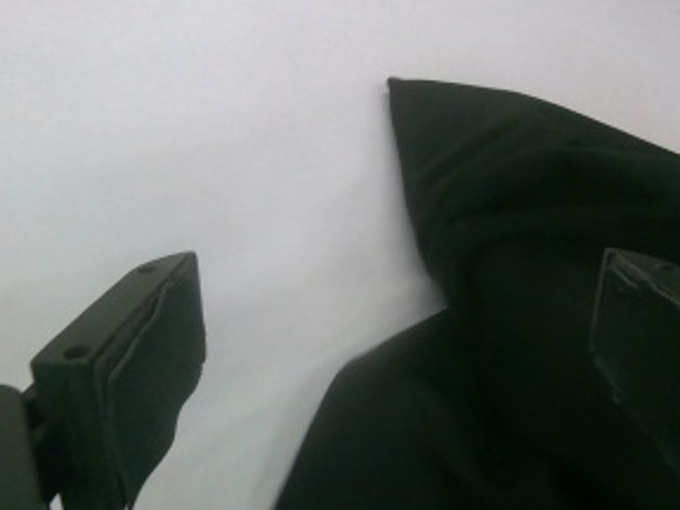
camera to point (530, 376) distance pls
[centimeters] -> That's 16.9cm.
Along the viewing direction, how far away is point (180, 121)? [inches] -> About 8.5in from the camera.
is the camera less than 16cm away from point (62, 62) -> No
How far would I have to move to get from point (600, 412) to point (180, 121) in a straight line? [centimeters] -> They're about 19.1cm apart.
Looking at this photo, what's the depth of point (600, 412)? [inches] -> Roughly 6.3in.
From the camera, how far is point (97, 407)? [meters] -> Roughly 0.062m.
